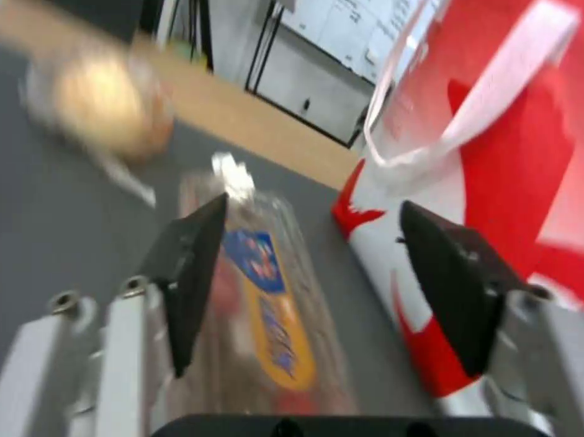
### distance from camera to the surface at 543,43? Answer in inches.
It's about 6 in away.

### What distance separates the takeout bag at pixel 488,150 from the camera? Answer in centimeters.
Roughly 22 cm from the viewpoint.

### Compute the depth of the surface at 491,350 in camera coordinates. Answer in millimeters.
Roughly 89 mm from the viewpoint.

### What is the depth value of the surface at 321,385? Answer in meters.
Looks like 0.23 m.

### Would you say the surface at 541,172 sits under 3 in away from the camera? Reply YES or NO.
NO

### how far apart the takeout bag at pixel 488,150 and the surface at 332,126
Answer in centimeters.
approx 308 cm

